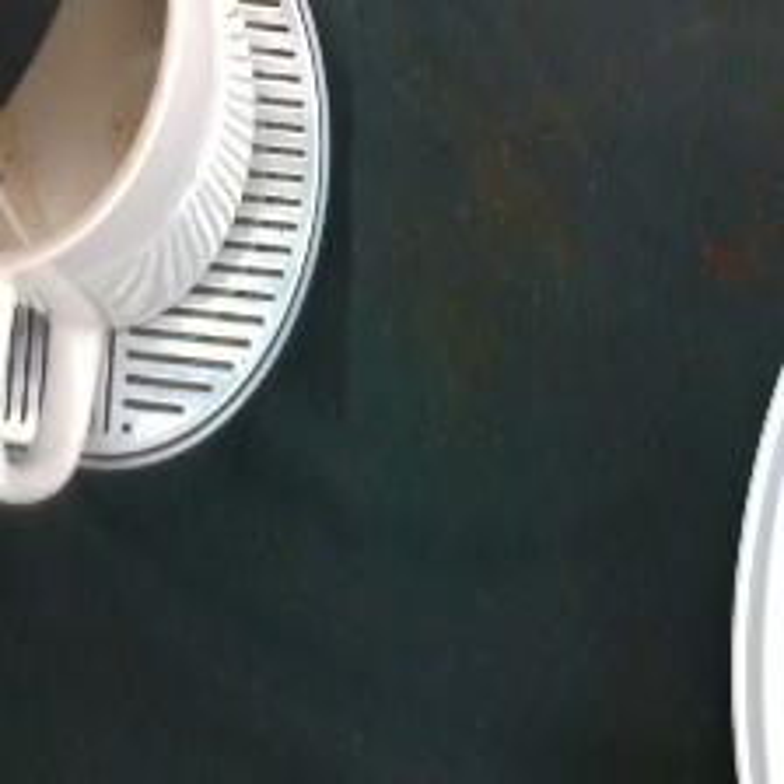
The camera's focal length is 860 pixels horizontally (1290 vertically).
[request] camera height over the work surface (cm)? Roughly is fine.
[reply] 32
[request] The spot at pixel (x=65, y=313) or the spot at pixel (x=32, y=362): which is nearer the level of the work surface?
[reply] spot at pixel (x=32, y=362)
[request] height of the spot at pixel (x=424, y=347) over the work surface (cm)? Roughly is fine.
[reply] 0
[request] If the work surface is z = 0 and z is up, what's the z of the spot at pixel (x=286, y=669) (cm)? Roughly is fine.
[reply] 0
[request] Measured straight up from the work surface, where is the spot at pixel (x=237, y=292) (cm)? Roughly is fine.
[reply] 2
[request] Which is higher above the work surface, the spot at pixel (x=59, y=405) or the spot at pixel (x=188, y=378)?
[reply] spot at pixel (x=59, y=405)
